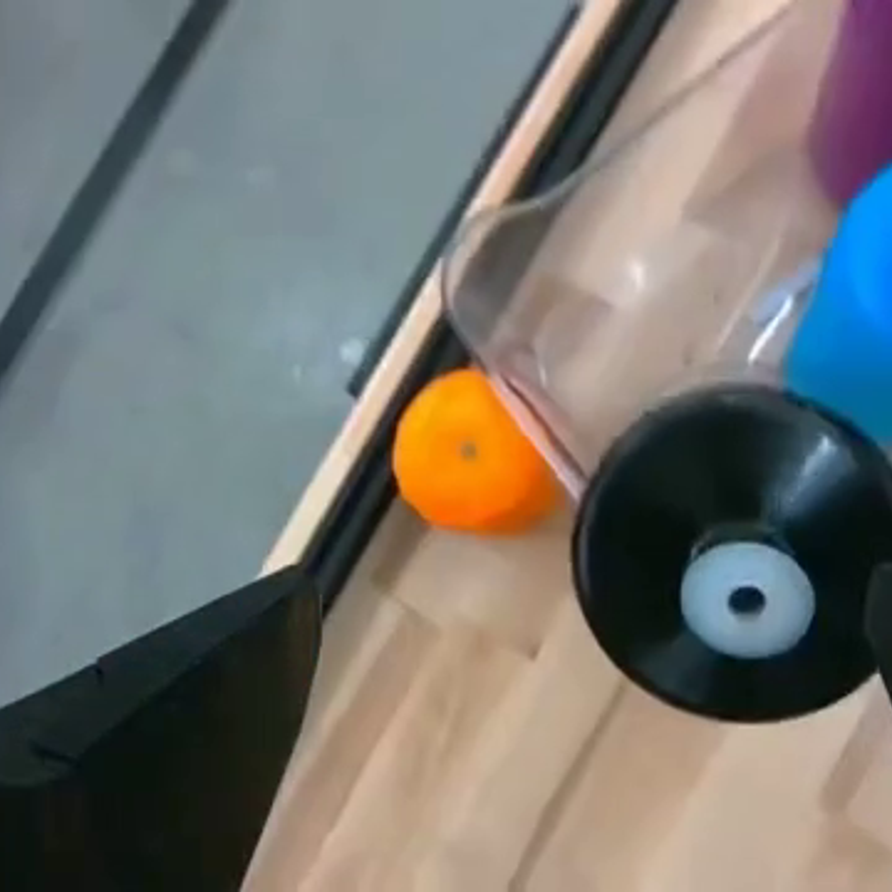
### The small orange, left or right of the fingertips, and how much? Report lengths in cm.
left: 3.3

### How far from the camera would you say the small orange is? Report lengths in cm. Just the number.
32.8

